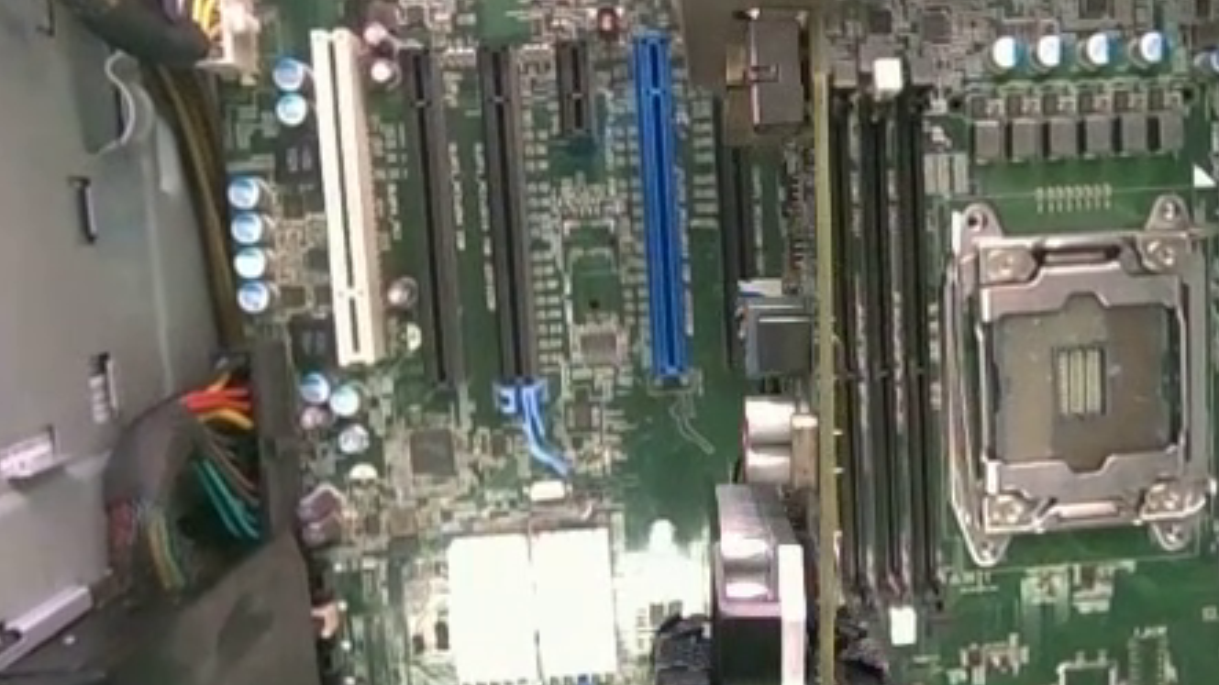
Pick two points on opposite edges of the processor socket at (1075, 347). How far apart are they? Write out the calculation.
Actual span ≈ 8.3 cm
Edge pixels: (1071, 236), (1084, 527)
Span in pixels = √((1084 − 1071)² + (527 − 236)²) = 291 px
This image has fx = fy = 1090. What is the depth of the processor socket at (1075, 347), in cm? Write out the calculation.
Distance from the camera = focal length × actual span / span in pixels = 1090 × 8.3 / 291 = 31.1 cm
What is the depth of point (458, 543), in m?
0.30
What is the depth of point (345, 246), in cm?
28.1
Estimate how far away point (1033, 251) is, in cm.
30.1
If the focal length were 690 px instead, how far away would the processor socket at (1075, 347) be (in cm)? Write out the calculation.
Distance from the camera = focal length × actual span / span in pixels = 690 × 8.3 / 291 = 19.7 cm
